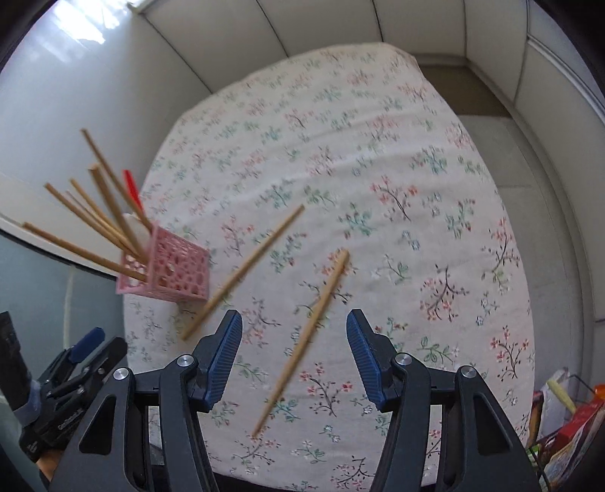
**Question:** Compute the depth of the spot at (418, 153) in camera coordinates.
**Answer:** 24.1 cm

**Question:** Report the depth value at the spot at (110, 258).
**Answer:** 34.7 cm

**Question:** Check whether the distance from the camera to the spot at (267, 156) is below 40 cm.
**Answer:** yes

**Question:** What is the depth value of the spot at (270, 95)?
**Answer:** 38.5 cm

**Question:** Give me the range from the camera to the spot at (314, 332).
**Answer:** 23.0 cm

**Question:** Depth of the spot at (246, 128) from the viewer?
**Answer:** 37.5 cm

